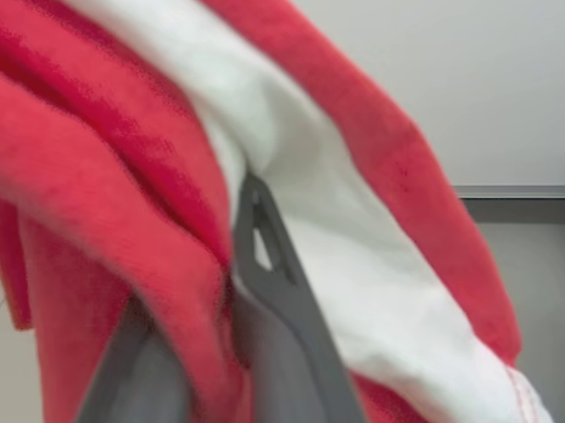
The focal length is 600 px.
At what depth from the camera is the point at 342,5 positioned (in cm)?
63.4

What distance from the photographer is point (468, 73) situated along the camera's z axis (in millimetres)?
674

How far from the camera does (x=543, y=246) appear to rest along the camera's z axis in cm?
79.8

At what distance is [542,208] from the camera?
2.786ft

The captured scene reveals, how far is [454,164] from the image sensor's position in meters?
0.754

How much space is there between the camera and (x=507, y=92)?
686 mm

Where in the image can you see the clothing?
[38,71]
